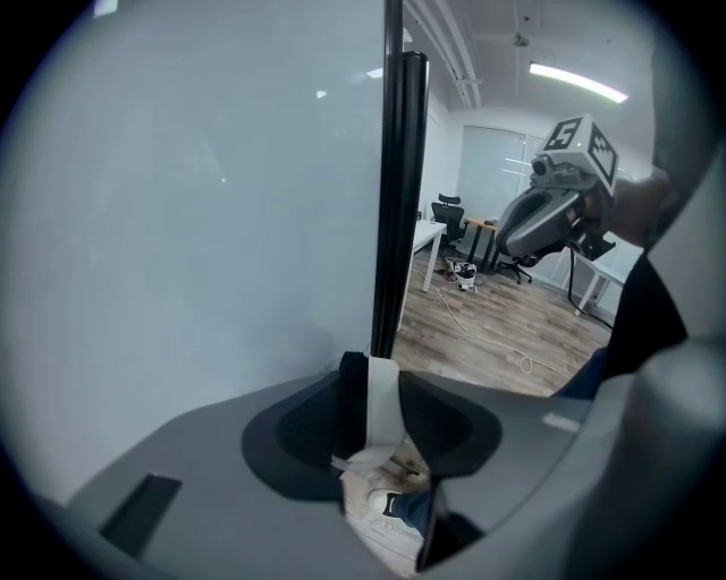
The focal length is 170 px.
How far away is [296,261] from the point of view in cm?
7.0

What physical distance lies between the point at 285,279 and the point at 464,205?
11.846 ft

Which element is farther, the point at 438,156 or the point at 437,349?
the point at 438,156

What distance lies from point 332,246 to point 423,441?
4.70 inches

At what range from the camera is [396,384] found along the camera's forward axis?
98 mm

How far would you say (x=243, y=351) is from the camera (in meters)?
0.060

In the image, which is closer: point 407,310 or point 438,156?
point 407,310

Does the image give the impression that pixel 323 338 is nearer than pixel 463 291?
Yes

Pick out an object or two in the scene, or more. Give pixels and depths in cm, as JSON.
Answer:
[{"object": "eraser", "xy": [381, 399], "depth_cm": 9.5}]

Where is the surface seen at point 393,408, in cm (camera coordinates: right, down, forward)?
(1.8, 7.6, 9.4)

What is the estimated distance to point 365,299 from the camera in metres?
0.138

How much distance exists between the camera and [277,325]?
0.236ft

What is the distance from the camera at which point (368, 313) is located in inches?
5.94

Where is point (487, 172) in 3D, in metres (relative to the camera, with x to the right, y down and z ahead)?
(2.126, -2.018, 2.241)

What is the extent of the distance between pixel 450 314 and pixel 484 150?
9.704 ft

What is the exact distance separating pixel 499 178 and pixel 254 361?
368.1 cm

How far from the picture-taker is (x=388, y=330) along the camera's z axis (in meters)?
0.193

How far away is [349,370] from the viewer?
0.335ft
